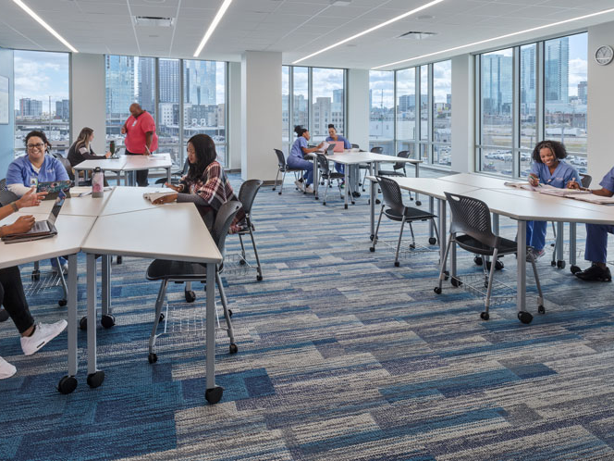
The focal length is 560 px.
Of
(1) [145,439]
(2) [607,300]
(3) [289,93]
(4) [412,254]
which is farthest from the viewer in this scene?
(3) [289,93]

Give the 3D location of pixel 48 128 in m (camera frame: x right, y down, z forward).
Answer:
(-5.46, -2.16, 11.46)

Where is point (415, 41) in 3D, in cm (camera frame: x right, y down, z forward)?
(184, -324, 977)

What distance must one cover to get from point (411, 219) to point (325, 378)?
254cm

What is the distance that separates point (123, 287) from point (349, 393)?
232 cm

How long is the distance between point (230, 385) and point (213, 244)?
68cm

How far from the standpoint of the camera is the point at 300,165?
9743mm

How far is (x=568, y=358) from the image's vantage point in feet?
9.94

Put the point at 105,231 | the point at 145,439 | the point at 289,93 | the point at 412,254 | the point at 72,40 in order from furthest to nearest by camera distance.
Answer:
the point at 289,93 > the point at 72,40 > the point at 412,254 > the point at 105,231 > the point at 145,439

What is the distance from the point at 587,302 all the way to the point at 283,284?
214 centimetres

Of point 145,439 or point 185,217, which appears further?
point 185,217

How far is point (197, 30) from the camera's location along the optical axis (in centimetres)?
837

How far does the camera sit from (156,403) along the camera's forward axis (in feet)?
8.04

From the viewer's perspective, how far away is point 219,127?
45.0 feet

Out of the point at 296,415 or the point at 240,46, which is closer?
the point at 296,415

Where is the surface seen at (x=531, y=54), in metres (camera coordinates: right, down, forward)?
(3.97, -3.14, 10.30)

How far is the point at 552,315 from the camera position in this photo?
3.71m

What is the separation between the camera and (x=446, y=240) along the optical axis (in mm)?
4844

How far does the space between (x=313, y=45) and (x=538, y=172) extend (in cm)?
623

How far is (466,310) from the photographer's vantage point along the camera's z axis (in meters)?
3.80

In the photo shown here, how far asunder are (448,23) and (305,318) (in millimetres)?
6076

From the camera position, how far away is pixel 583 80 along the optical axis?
905cm

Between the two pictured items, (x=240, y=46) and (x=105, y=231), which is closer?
(x=105, y=231)
